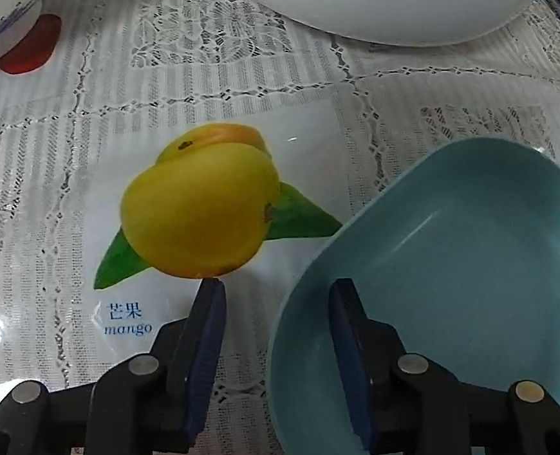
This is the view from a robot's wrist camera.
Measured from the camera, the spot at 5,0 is 0.12 m away.
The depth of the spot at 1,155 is 0.14 m.
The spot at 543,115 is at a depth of 0.17 m.
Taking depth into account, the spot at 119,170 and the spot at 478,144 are 0.14 m apart.
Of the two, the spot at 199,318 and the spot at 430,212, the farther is the spot at 430,212.
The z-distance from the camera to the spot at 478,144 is 0.13 m.
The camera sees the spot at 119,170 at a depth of 0.14 m.
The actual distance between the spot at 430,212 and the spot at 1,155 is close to 0.18 m.
